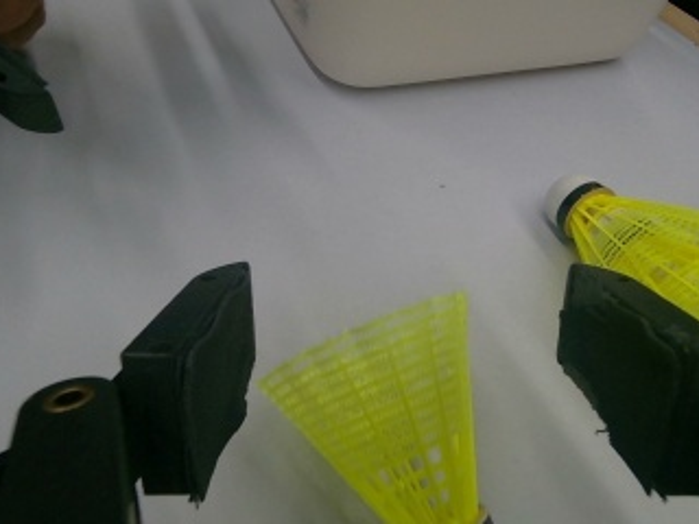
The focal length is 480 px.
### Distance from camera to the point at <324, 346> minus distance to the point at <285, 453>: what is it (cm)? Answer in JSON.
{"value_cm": 2.3}

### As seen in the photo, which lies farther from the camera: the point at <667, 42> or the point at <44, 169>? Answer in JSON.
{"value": "point at <667, 42>"}

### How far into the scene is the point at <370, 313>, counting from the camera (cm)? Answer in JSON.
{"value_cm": 18.4}

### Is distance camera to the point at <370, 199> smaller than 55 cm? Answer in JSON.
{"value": true}

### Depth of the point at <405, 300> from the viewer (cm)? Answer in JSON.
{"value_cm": 18.9}

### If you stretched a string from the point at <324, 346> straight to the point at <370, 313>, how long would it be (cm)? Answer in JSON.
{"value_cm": 2.3}

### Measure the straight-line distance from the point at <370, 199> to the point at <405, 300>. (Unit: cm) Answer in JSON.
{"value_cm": 5.6}

